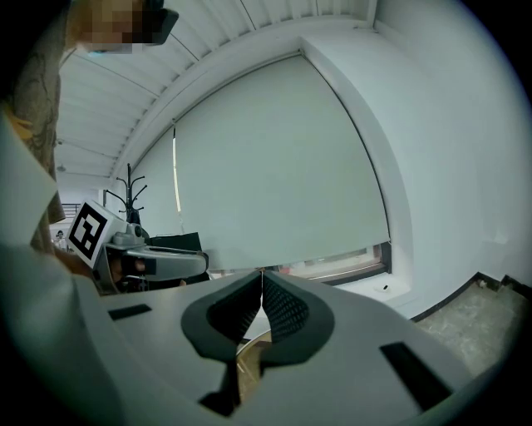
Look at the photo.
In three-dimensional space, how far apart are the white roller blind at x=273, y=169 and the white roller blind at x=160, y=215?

Roughly 150.5 centimeters.

